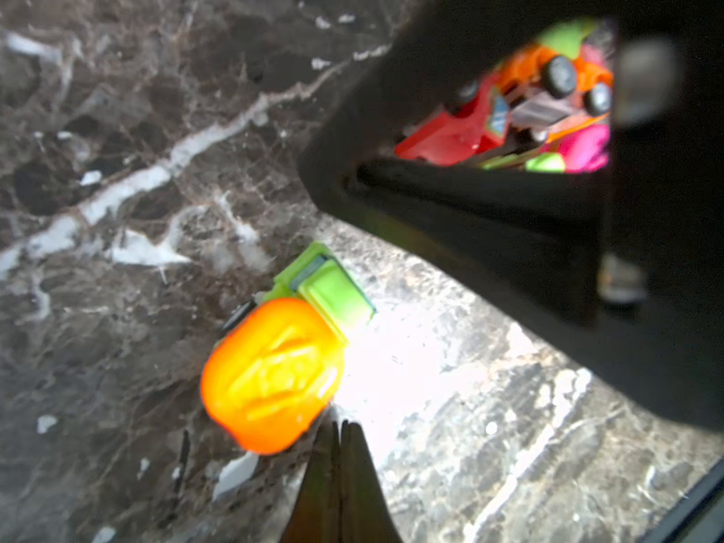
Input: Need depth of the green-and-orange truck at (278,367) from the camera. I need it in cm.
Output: 6.3 cm.
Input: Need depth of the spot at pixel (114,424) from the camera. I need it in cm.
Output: 8.2 cm.
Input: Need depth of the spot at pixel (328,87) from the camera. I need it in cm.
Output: 10.3 cm.
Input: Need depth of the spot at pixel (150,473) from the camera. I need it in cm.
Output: 8.6 cm.
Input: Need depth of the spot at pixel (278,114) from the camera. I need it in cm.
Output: 9.7 cm.
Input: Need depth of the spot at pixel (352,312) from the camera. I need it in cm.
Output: 7.6 cm.
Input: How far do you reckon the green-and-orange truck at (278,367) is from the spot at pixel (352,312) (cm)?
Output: 2.2 cm.
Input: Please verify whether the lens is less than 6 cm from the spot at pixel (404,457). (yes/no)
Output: No.
